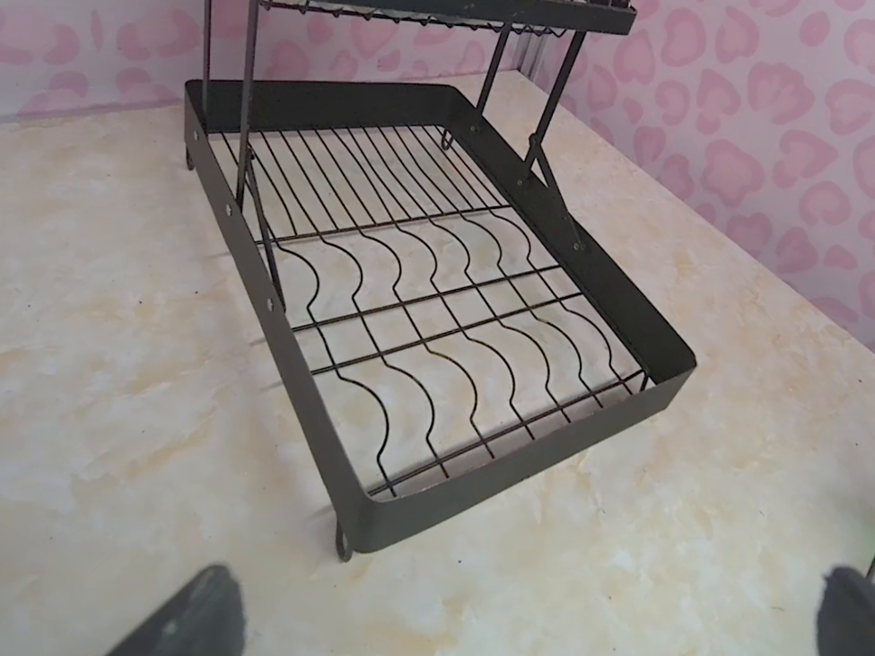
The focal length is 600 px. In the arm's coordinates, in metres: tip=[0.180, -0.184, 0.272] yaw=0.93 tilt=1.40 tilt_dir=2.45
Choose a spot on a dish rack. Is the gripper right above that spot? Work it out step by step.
Dish rack: pixel (470, 345)
Going straight down, the gripper lands: below the picture
Error right in the picture ≈ 0.045 m
Error up in the picture ≈ 0.314 m
Picture right, in the arm's axes = (cos(yaw), sin(yaw)) = (cos(0.93), sin(0.93)) = (0.598, 0.802)
Picture up, in the arm's axes = (-sin(yaw), cos(yaw)) = (-0.802, 0.598)
Move = error right × picture right + error up × picture up = 0.045 × (0.598, 0.802) + 0.314 × (-0.802, 0.598) = (-0.225, 0.224) m
Target = tip + move = (0.180, -0.184) + (-0.225, 0.224) = (-0.045, 0.040) m
Distance to move = √((-0.225)² + 0.224²) = 0.317 m
Lined up (within 0.02 m)? 0.317 ≥ 0.02, so no
